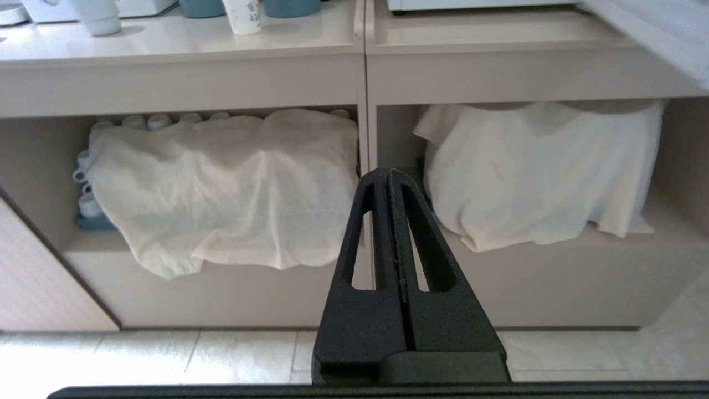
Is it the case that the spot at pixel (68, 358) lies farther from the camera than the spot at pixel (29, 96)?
yes
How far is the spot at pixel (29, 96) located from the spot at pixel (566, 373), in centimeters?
142.0 centimeters
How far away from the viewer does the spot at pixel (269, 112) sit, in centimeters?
99.9 centimeters
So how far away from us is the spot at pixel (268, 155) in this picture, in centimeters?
85.1 centimeters
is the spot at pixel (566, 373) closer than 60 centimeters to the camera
no
